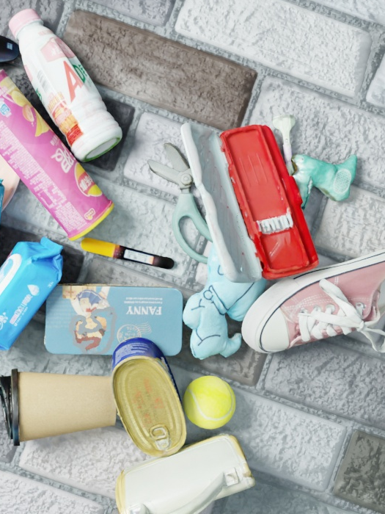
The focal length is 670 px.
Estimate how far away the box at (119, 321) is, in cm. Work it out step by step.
Opposite edges: (45, 319), (182, 321)
Physical span ≈ 17.2 cm
Apparent span = √((182 - 45)² + (321 - 319)²) = 137 px
Depth = focal length · physical span / apparent span = 670 · 17.2 / 137 = 84.1 cm
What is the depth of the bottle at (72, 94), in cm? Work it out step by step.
Opposite edges: (18, 11), (106, 152)
Physical span ≈ 20.8 cm
Apparent span = √((106 - 18)² + (152 - 11)²) = 166 px
Depth = focal length · physical span / apparent span = 670 · 20.8 / 166 = 84.0 cm
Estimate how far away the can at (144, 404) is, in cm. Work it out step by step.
Opposite edges: (131, 338), (162, 456)
Physical span ≈ 14.7 cm
Apparent span = √((162 - 131)² + (456 - 338)²) = 122 px
Depth = focal length · physical span / apparent span = 670 · 14.7 / 122 = 80.7 cm
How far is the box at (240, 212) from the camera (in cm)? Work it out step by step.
Opposite edges: (228, 129), (275, 279)
Physical span ≈ 19.0 cm
Apparent span = √((275 - 228)² + (279 - 129)²) = 157 px
Depth = focal length · physical span / apparent span = 670 · 19.0 / 157 = 81.1 cm
